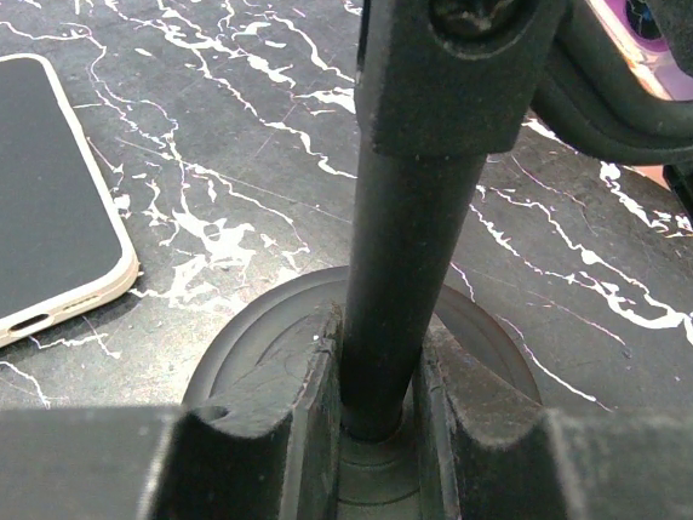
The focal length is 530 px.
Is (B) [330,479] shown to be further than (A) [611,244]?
No

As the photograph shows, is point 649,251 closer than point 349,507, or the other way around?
point 349,507

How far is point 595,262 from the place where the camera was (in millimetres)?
207

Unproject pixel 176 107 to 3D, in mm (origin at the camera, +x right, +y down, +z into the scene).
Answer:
(-81, -74, 258)

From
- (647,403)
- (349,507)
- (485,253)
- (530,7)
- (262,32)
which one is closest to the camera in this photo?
(530,7)

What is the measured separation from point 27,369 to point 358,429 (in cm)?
11.7

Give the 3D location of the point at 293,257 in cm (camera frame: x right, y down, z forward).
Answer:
(-2.0, -0.1, 20.7)

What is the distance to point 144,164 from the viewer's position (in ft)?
0.772

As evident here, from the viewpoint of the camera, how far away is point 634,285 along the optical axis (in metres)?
0.201

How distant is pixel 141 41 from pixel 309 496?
0.281 meters

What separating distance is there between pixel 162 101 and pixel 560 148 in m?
0.195

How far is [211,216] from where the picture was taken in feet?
0.716

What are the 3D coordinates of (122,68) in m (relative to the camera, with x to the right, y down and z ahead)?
(-0.114, -0.098, 0.275)

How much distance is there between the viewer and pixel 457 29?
2.20 inches

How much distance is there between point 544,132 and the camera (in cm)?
25.4

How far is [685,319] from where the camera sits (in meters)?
0.192

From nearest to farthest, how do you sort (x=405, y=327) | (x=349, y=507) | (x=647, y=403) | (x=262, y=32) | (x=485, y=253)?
(x=405, y=327) → (x=349, y=507) → (x=647, y=403) → (x=485, y=253) → (x=262, y=32)

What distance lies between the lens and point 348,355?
0.112 meters

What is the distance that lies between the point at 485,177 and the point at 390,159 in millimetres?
176

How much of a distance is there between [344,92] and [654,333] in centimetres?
18.2

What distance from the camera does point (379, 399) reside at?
11.9 cm

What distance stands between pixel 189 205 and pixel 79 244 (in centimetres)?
4.4

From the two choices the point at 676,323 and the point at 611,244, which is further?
the point at 611,244
